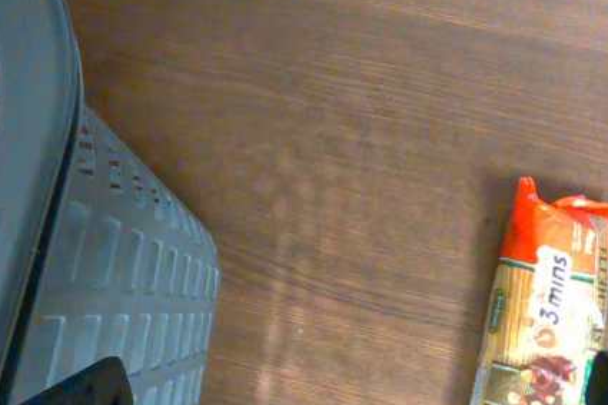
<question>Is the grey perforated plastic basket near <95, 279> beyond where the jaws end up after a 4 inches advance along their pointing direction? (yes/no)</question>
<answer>No</answer>
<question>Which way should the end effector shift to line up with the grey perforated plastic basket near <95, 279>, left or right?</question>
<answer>That's left.</answer>
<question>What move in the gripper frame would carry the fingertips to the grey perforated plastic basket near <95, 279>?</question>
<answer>Move the gripper 3.9 inches to the left, 0.9 inches down and 2.8 inches forward.</answer>
